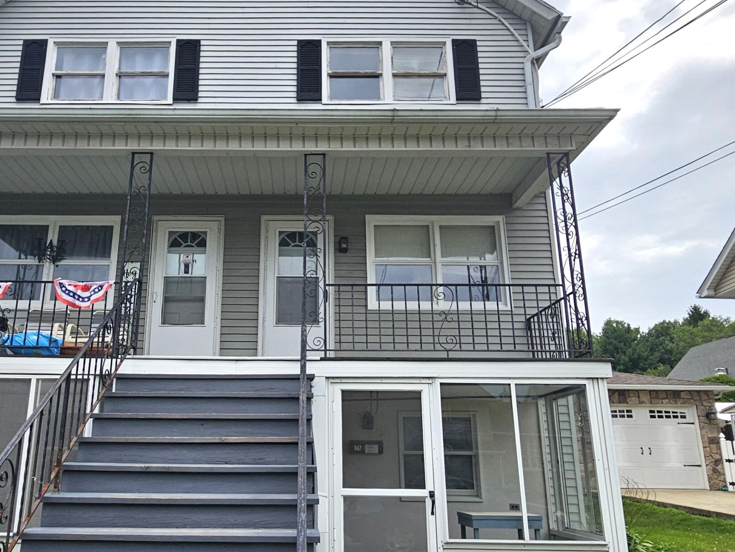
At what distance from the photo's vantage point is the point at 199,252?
307 inches

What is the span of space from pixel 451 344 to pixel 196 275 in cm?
367

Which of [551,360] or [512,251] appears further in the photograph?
[512,251]

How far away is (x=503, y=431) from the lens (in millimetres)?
5978

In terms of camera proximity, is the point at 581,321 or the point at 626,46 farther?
the point at 626,46

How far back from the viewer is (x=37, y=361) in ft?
16.9

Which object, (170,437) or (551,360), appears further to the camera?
(551,360)

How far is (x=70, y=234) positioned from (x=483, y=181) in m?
5.91

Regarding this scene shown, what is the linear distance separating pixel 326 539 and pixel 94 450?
2306 millimetres

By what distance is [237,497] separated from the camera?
3.38 m

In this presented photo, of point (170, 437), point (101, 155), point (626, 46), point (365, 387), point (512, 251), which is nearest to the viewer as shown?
point (170, 437)

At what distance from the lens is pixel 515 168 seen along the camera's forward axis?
304 inches

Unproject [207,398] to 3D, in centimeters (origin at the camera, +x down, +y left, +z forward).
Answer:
(107, 140, 454)

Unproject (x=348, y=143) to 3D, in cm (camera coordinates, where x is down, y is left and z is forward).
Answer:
(-150, 28, 668)

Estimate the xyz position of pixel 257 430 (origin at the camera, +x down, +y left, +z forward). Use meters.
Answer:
(1.23, 0.89, 4.20)

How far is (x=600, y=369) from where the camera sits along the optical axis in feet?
19.5

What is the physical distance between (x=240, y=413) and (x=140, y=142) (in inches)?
147

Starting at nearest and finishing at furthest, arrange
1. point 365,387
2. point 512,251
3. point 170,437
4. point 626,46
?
point 170,437 → point 365,387 → point 512,251 → point 626,46

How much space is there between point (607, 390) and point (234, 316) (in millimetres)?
4581

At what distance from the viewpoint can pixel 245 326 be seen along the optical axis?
7478 millimetres

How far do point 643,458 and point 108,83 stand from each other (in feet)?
48.9

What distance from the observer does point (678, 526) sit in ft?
31.9

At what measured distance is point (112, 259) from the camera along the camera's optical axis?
7538 millimetres
